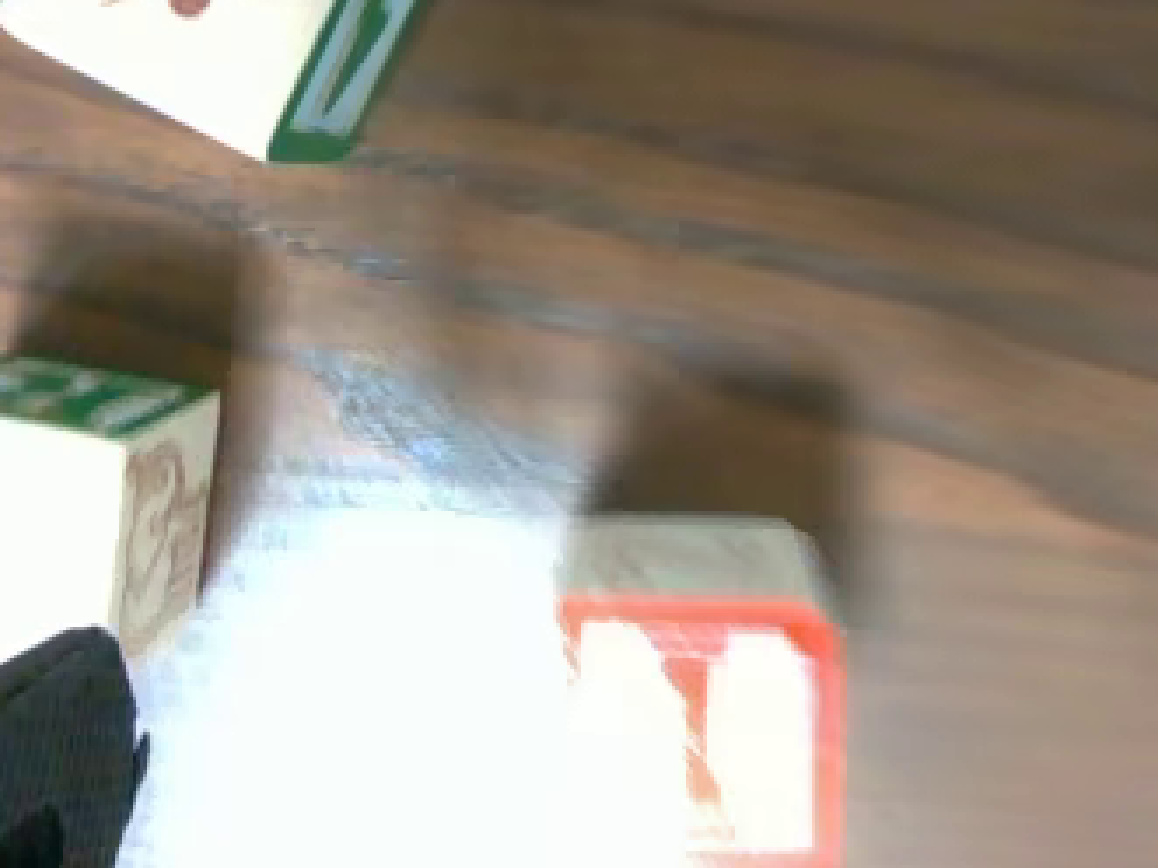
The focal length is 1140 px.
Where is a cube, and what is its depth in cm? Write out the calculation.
Location: (697, 603)
Opposite edges: (575, 701), (841, 701)
Size in the image = 841 - 575 = 266 px
True size ~ 2.9 cm
Depth = focal length * true size / size in the image = 1140 * 2.9 / 266 = 12.4 cm
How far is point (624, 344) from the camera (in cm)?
14.9
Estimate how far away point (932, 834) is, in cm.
15.5
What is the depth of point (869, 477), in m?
0.150
